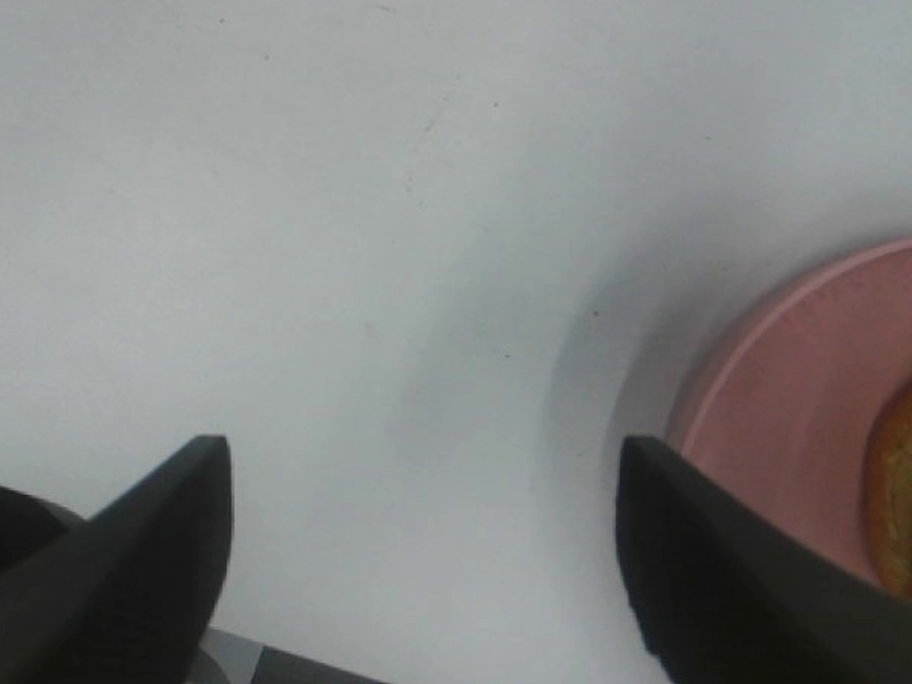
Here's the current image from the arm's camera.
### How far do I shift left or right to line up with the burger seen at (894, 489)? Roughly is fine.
16 cm to the right.

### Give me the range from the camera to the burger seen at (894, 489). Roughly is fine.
Approximately 27 cm.

